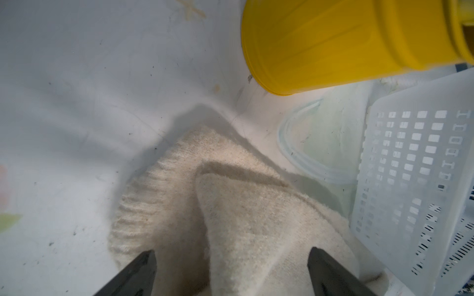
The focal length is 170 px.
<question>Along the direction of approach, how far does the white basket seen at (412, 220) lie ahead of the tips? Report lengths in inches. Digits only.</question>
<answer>2.6</answer>
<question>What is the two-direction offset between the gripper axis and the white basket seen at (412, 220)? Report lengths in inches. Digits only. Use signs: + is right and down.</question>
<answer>7.6, 1.9</answer>
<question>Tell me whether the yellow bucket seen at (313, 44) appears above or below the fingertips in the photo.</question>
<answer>above</answer>
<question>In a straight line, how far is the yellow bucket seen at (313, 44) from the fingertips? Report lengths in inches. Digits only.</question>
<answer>4.6</answer>
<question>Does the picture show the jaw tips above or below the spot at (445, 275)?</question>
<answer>above</answer>
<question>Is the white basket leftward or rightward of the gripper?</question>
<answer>right</answer>
